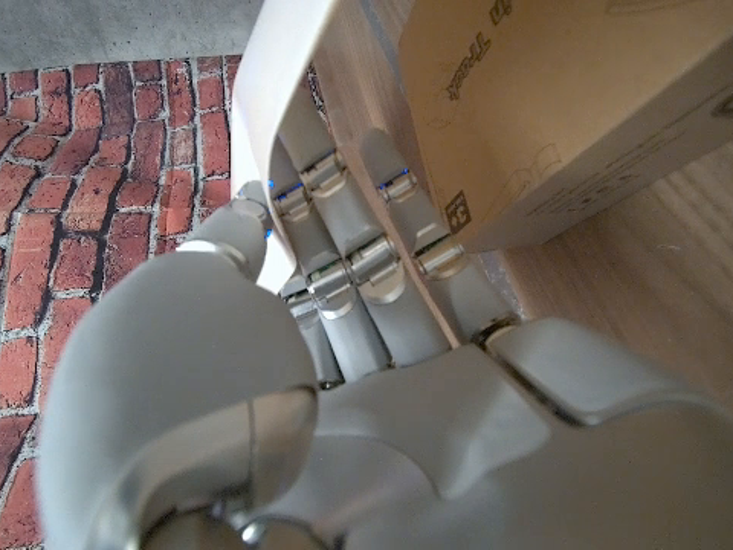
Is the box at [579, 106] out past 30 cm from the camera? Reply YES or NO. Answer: NO
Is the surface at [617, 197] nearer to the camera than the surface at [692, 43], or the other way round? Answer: Going with the surface at [692, 43].
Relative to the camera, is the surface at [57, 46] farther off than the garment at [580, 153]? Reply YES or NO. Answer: I can't tell, because I don't see any garment.
